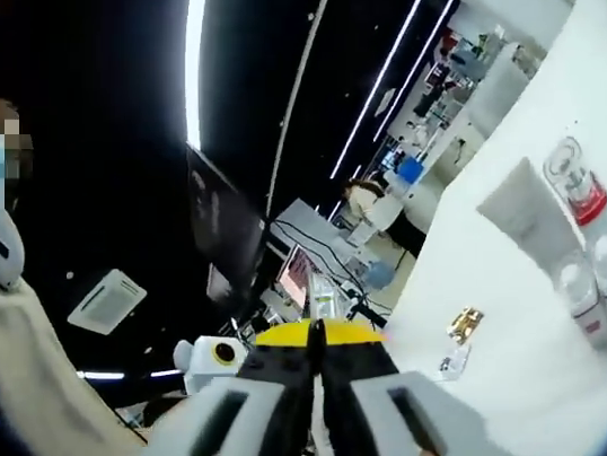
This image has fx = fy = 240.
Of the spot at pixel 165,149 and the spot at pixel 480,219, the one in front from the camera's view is the spot at pixel 480,219.
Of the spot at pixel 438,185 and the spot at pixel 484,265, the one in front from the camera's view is the spot at pixel 484,265.
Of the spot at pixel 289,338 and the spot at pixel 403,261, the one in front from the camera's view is the spot at pixel 289,338.
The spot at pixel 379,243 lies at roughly 3.88 meters from the camera.
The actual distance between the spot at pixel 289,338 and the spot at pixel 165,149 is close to 2.37 meters.
